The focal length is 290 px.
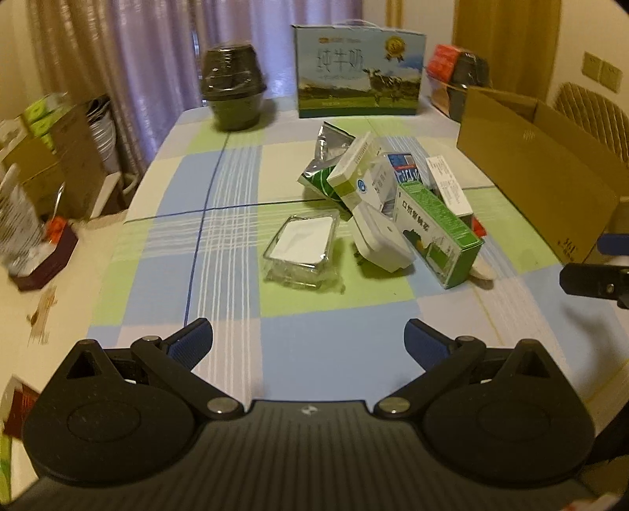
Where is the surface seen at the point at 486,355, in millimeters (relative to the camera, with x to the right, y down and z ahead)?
(59, 35, 81)

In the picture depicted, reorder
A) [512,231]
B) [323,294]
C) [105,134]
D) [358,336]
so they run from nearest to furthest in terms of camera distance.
1. [358,336]
2. [323,294]
3. [512,231]
4. [105,134]

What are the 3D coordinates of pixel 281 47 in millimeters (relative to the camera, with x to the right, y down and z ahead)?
(-138, -998, 1196)

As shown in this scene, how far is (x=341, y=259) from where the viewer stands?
0.31 meters

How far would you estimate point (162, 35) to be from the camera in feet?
3.29

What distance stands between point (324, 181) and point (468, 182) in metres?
0.24

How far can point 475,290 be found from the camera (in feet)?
0.88

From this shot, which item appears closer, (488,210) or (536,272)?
(536,272)

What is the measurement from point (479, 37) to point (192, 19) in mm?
1210

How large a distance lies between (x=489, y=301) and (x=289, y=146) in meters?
0.39

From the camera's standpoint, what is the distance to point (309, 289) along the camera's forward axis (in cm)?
28.0

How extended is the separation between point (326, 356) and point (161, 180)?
380mm

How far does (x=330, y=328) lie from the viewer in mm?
250

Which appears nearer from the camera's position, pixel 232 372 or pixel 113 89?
pixel 232 372

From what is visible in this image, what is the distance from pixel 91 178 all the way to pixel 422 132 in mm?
1215

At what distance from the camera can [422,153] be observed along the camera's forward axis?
18.44 inches

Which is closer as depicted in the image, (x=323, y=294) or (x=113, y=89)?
(x=323, y=294)

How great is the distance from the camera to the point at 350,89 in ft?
1.76

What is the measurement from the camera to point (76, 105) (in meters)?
0.82

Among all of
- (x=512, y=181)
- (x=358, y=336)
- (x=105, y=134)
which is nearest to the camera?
(x=358, y=336)

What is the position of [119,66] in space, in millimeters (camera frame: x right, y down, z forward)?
(-951, -919, 1022)

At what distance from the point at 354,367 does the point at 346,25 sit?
597 mm

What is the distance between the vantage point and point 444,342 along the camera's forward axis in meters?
0.10
